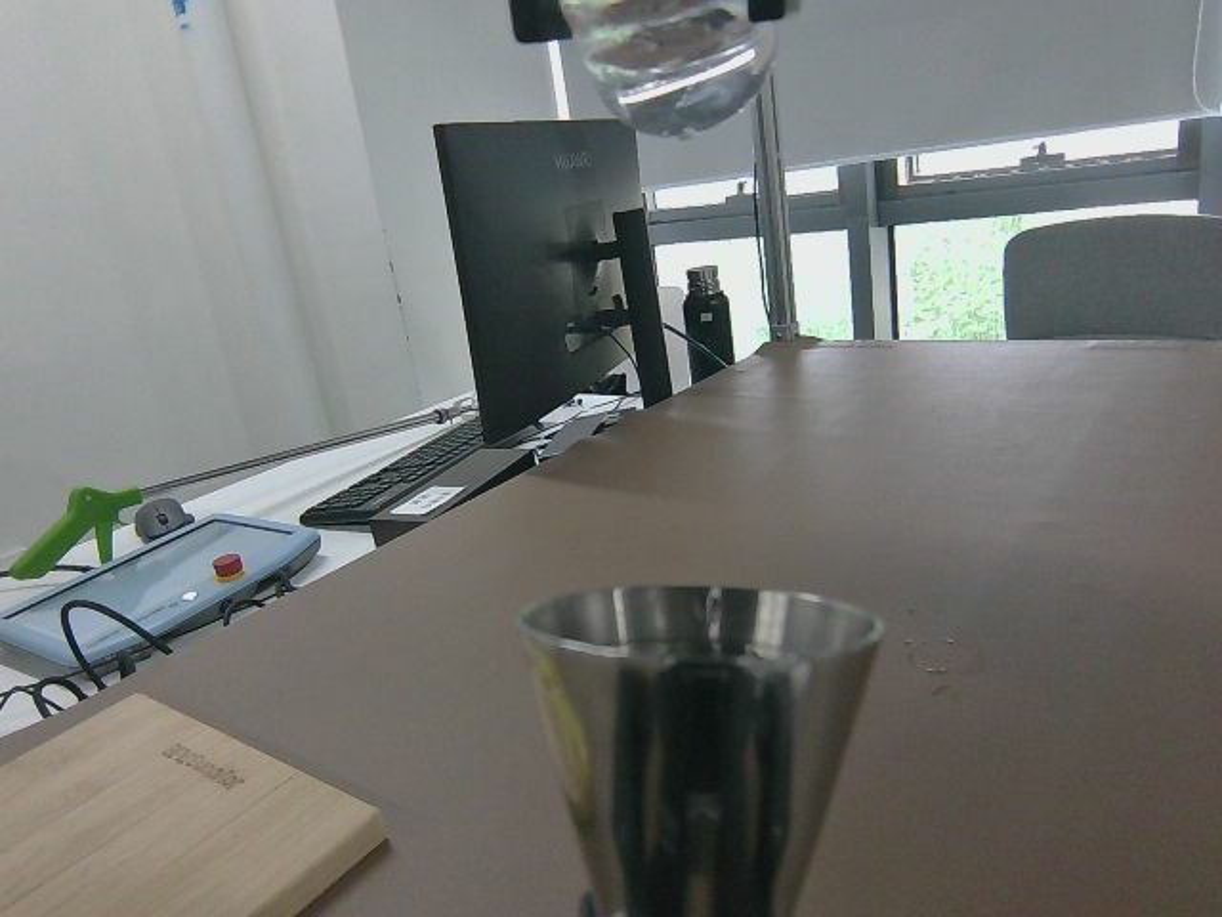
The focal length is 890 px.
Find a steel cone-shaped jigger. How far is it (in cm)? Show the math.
Pixel: (697, 705)
Edges: (554, 751), (841, 751)
Size in the image = 841 - 554 = 287 px
Physical size ≈ 3.4 cm
Distance = focal length * physical size / size in the image = 890 * 3.4 / 287 = 10.5 cm
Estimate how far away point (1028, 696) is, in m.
0.455
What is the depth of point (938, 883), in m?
0.352
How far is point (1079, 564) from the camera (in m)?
0.574
